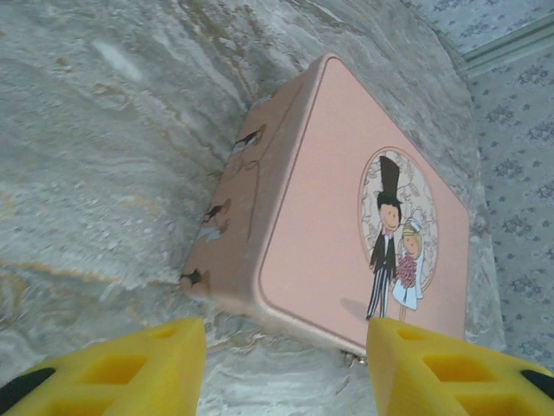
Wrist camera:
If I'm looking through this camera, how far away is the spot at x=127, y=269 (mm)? approximately 204 mm
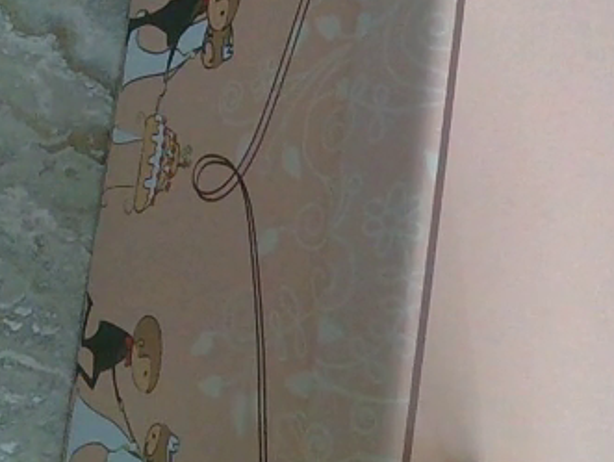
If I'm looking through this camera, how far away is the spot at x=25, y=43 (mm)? approximately 137 mm
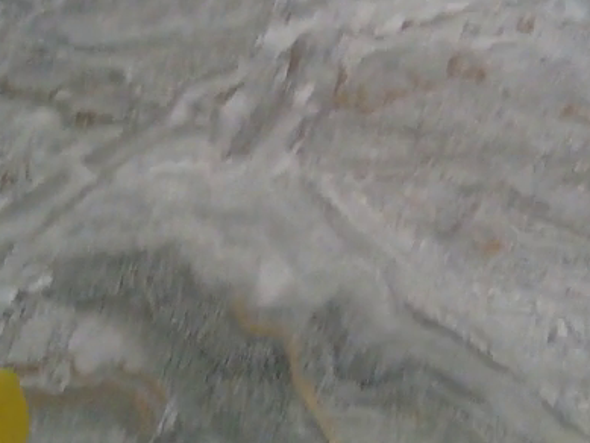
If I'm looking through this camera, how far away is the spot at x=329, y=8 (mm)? approximately 242 mm
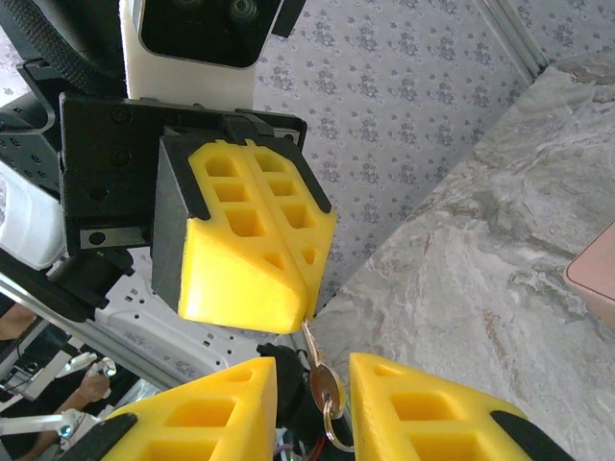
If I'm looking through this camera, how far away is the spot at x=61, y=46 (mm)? approximately 168 mm
